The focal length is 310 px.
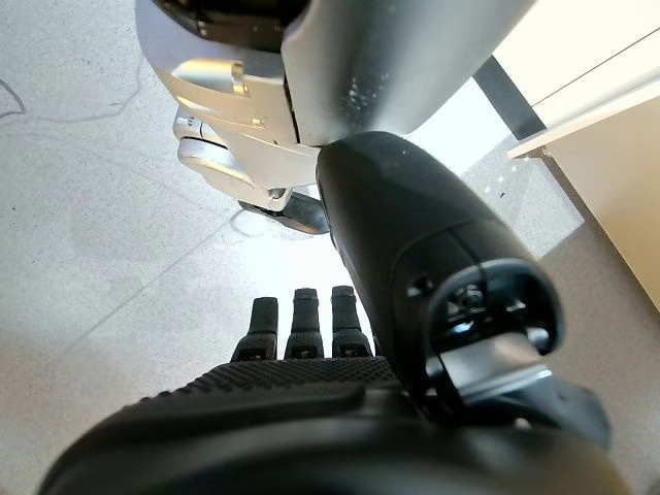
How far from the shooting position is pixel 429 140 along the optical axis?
804 mm

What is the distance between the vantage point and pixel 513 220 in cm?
83.0

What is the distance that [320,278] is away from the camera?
2.590ft
